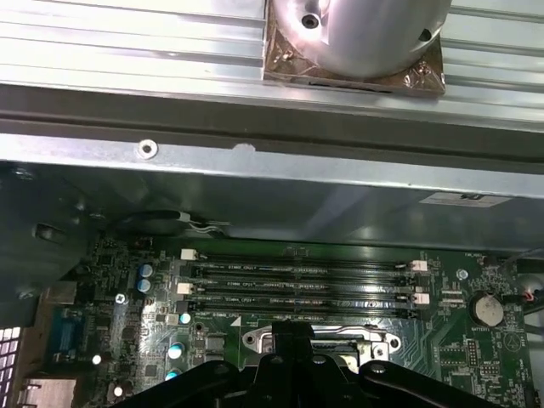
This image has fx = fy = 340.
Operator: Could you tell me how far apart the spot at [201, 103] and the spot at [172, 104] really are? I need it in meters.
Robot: 0.007 meters
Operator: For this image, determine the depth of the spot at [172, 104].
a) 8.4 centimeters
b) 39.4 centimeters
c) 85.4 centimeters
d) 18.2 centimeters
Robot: a
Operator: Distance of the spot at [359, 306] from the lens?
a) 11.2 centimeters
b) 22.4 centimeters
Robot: b
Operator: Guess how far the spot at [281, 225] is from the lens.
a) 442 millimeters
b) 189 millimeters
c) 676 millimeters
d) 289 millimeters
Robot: b
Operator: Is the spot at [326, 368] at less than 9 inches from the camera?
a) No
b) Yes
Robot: b
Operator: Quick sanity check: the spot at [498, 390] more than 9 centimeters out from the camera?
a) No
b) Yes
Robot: b
